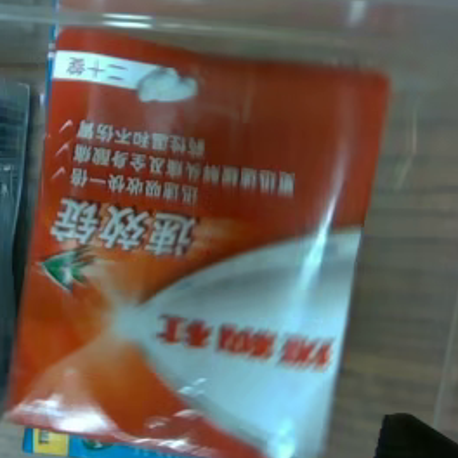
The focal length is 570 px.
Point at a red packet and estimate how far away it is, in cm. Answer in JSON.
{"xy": [212, 148], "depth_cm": 11.7}
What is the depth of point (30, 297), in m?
0.12
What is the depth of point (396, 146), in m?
0.18
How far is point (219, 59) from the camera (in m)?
0.12
